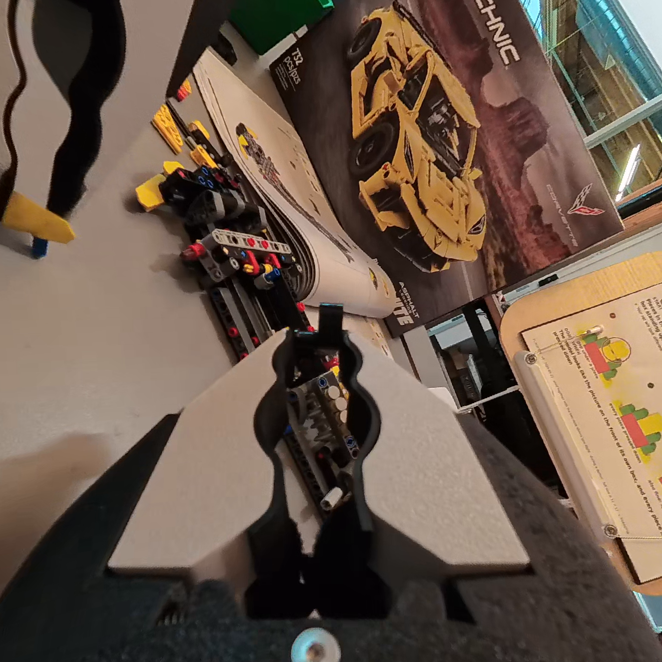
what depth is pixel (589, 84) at 4412 millimeters
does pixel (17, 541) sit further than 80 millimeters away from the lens yes
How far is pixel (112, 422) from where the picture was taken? 152 millimeters
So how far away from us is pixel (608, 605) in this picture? 55 millimeters
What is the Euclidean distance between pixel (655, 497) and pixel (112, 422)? 515 millimeters
